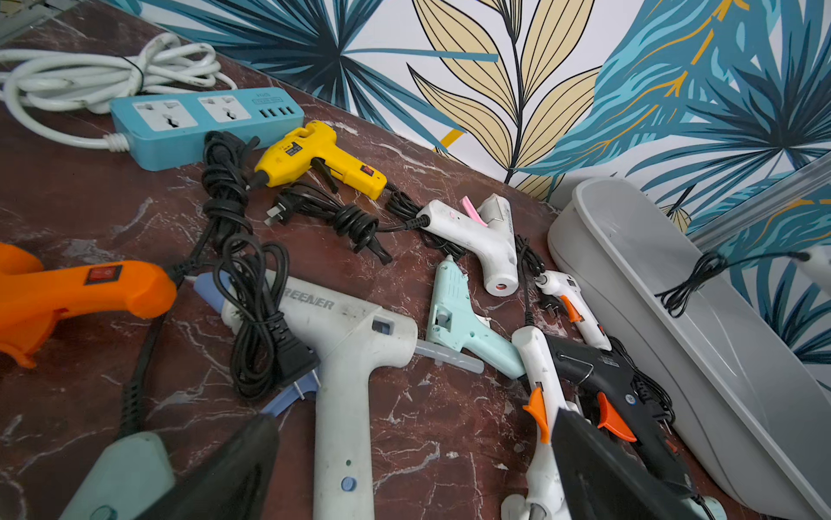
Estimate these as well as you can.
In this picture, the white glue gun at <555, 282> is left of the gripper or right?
Right.
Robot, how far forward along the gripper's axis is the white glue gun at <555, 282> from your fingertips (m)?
0.256 metres.
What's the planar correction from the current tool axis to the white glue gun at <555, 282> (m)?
Right 0.180 metres and down 0.105 metres.
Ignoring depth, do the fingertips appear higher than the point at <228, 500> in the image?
Yes.
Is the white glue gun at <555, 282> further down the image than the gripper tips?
No.
